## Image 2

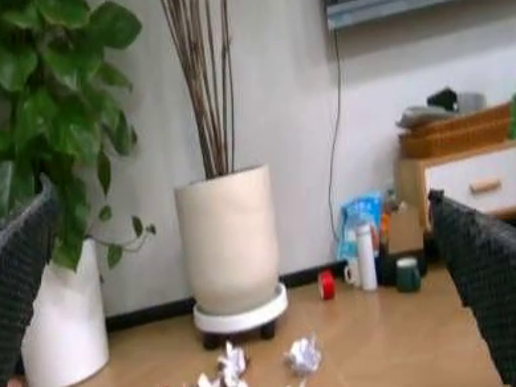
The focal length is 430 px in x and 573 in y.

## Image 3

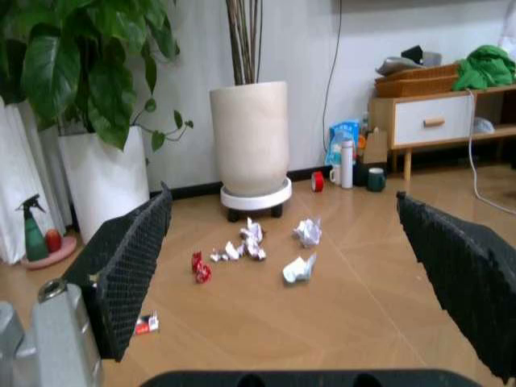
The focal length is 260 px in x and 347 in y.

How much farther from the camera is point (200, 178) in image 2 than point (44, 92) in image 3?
1.16 metres
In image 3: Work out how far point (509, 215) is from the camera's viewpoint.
about 1.10 metres
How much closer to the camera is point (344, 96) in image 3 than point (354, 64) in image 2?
0.42 metres
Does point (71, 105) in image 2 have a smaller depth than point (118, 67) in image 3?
no
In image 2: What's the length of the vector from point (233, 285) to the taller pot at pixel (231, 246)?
about 0.11 metres
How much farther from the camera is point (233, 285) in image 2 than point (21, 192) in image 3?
0.44 metres
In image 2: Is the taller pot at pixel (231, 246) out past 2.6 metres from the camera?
no
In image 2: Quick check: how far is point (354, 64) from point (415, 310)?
about 0.95 metres
